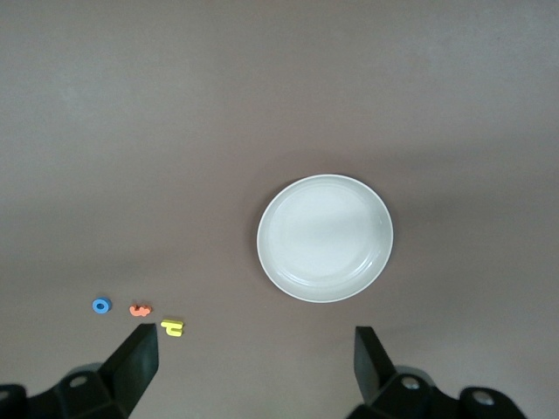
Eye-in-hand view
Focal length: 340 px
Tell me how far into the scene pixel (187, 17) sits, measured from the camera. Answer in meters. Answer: 0.423
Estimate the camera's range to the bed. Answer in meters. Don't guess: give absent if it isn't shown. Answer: absent
